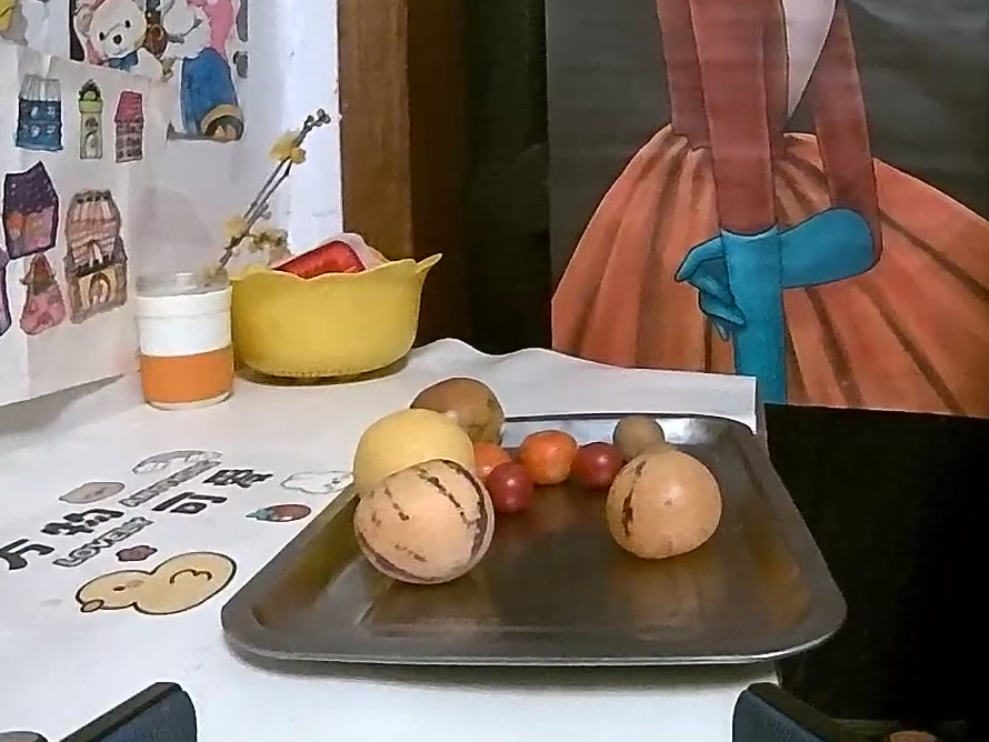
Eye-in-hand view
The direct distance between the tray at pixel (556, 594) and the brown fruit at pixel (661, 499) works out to 6 centimeters.
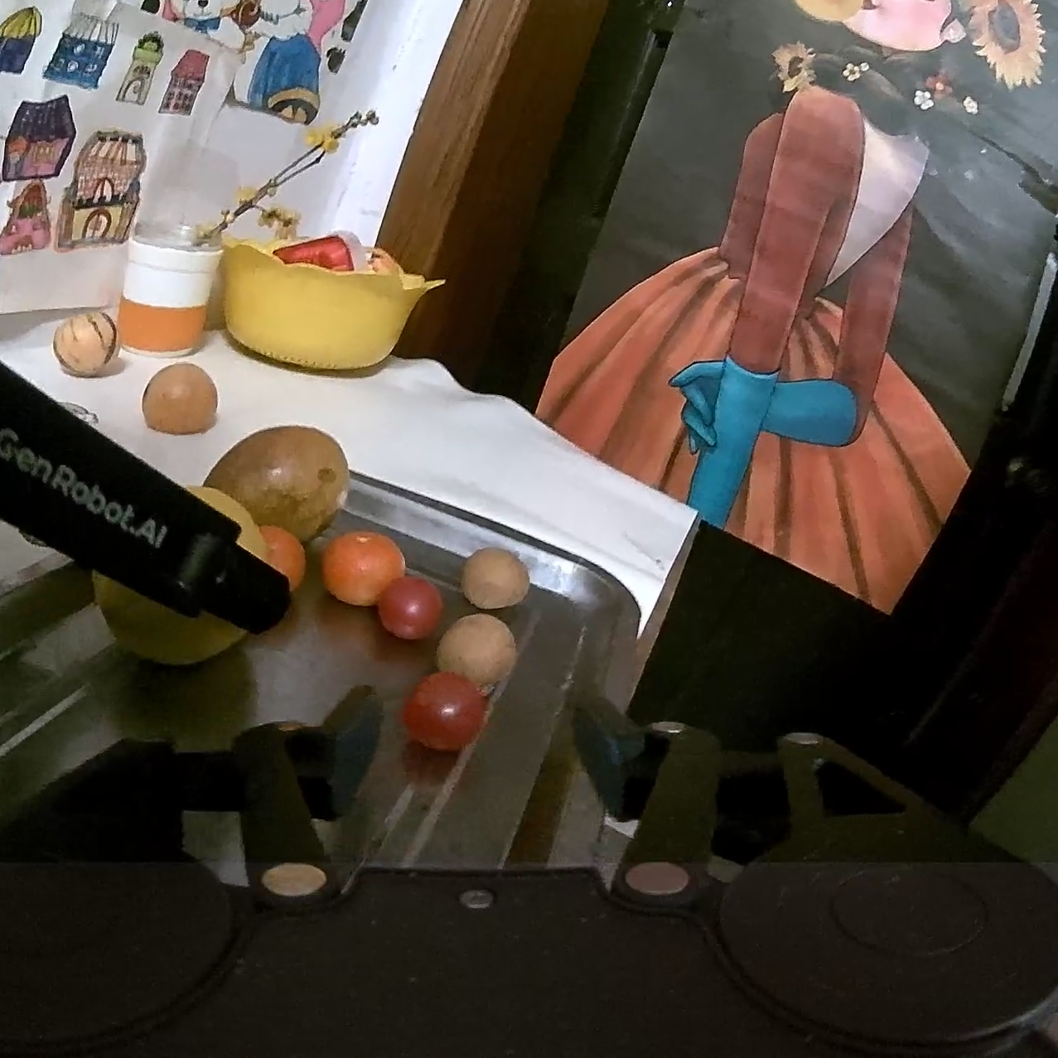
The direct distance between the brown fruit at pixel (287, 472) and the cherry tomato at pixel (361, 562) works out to 5 centimeters.
